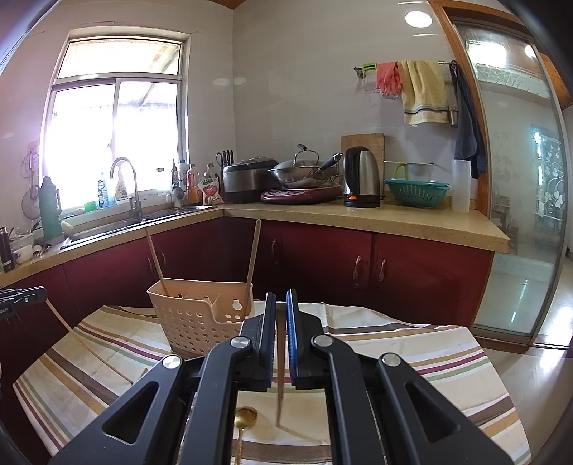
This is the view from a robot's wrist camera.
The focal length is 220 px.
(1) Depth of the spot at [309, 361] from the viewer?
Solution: 0.074m or so.
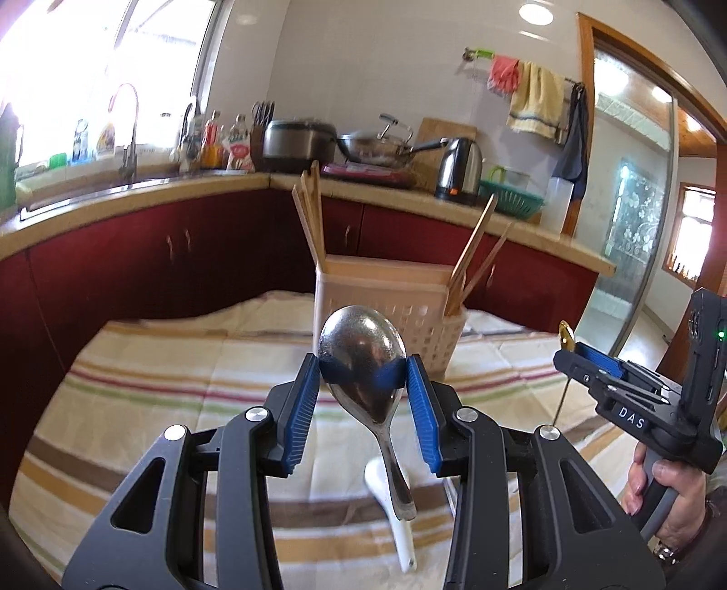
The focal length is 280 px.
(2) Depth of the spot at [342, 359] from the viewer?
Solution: 0.119m or so.
